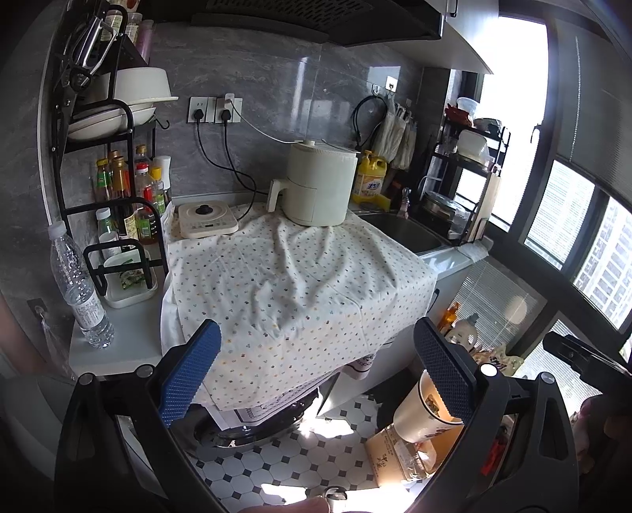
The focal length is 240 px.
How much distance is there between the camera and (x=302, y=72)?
2.283 ft

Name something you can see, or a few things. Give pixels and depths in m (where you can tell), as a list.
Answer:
- clear plastic water bottle [79,288]
- small induction cooker [205,219]: 0.672 m
- white air fryer [320,185]: 0.710 m
- cardboard box [399,454]: 0.659 m
- dotted cloth [292,284]: 0.521 m
- sink [403,231]: 1.061 m

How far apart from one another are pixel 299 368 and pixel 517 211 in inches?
41.92

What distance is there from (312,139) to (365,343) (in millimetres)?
748

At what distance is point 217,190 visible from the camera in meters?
0.794

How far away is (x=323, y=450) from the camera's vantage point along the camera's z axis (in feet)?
2.950

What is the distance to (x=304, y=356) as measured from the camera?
0.480 m

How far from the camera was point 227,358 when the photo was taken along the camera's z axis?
366 mm

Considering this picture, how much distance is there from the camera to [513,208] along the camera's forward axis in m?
0.824

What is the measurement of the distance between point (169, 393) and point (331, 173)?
70.3 centimetres

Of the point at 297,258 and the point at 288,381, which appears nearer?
the point at 288,381

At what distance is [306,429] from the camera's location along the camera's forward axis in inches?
38.99

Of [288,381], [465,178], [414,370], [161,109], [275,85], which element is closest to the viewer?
[288,381]

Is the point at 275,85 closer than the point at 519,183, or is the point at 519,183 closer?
the point at 275,85

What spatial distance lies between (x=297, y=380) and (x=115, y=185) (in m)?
0.638

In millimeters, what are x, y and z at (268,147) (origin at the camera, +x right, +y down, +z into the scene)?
(-171, -380, 808)

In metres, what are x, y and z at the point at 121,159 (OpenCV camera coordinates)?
(-0.459, -0.220, 0.404)

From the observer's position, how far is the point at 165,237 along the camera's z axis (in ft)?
1.805
